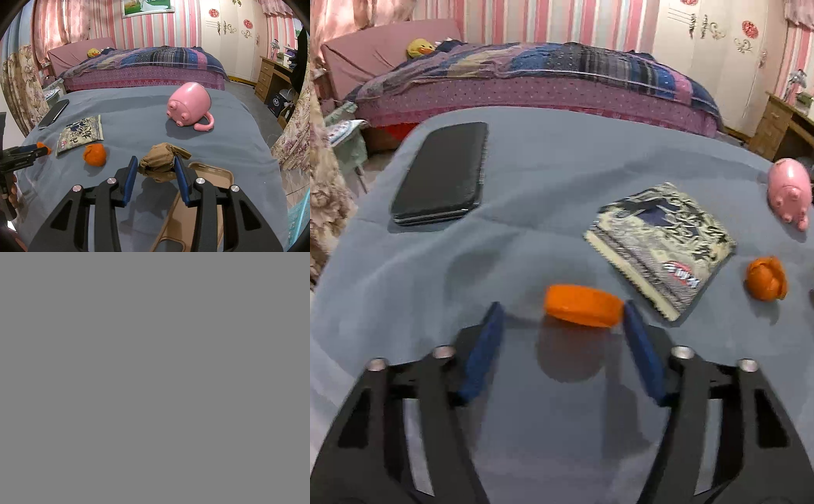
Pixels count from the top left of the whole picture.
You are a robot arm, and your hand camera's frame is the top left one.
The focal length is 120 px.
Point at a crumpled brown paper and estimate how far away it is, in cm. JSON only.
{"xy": [162, 162], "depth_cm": 11.6}
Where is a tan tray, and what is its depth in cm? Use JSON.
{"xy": [211, 174], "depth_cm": 15.0}
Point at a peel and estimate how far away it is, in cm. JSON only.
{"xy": [95, 155], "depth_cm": 17.0}
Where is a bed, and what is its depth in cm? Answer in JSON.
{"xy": [145, 66], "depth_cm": 101.9}
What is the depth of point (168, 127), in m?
0.237
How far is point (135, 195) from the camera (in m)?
0.138
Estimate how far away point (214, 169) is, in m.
0.155
